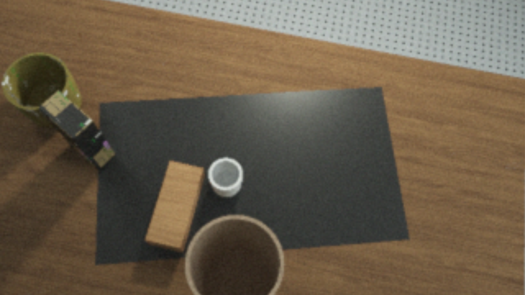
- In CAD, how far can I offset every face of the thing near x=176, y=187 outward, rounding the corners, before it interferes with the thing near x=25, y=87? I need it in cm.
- around 19.3cm
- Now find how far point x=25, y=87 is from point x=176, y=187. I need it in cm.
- around 32.5cm
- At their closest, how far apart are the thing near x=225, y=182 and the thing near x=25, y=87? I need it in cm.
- around 26.0cm
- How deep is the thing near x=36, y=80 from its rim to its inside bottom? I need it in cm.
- around 7.5cm
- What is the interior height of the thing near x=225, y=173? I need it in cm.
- around 4.2cm
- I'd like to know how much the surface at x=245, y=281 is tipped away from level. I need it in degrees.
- around 0 degrees
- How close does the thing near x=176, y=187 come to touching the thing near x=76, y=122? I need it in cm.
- around 9.9cm
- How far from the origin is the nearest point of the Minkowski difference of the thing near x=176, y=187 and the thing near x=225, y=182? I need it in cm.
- around 1.3cm
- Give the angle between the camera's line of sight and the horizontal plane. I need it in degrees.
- around 68 degrees
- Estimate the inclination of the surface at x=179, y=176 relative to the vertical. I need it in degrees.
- around 90 degrees
